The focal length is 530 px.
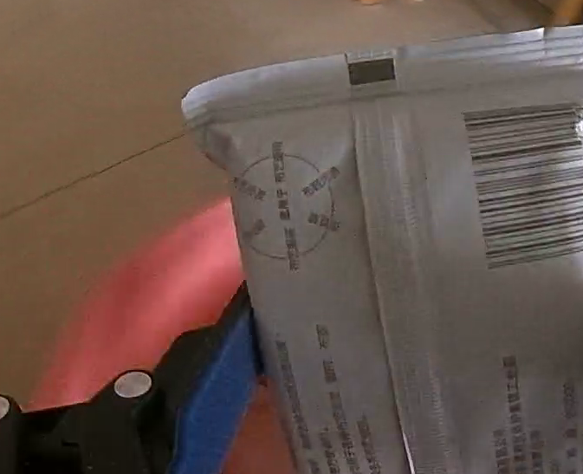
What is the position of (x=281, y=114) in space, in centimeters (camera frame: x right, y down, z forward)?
(-0.2, -2.2, 9.6)

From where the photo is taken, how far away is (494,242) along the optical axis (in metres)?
0.089

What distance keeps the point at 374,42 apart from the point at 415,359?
115.5 centimetres

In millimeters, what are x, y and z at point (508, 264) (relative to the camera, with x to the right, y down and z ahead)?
(38, 6, 89)

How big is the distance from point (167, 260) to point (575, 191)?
0.383 ft

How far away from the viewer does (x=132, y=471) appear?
6.6 centimetres

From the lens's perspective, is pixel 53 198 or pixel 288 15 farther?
pixel 288 15

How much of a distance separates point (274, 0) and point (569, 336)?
120.0 cm

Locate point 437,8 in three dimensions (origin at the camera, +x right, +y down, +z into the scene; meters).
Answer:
(0.382, -0.622, 1.312)

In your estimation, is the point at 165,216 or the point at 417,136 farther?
the point at 165,216

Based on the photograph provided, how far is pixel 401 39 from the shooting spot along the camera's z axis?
1.175m

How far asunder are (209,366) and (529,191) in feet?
0.208

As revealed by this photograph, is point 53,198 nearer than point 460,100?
No

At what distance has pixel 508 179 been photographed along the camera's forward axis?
0.087 m

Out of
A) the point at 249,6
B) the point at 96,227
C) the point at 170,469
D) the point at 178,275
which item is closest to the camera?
the point at 170,469

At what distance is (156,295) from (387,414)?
81 mm

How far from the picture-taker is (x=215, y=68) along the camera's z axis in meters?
0.966

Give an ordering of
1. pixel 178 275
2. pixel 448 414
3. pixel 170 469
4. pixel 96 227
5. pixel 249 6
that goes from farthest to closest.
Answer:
pixel 249 6 → pixel 96 227 → pixel 178 275 → pixel 448 414 → pixel 170 469

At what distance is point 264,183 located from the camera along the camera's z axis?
0.098m

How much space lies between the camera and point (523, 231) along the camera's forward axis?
88mm

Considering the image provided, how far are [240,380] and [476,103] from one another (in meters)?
0.067

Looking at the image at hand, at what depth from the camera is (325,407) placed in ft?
0.331

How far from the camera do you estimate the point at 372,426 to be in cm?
9.9
